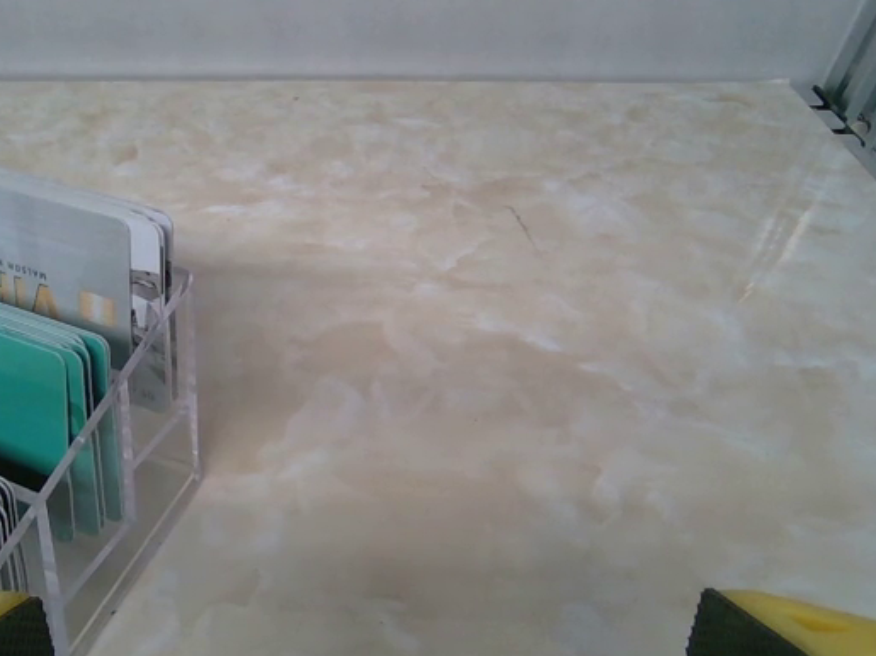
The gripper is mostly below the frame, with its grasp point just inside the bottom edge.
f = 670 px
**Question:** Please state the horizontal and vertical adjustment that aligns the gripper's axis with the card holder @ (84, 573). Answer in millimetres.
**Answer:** 71 millimetres left / 45 millimetres down

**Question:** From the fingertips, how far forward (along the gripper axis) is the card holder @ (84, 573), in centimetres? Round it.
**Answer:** about 6 centimetres

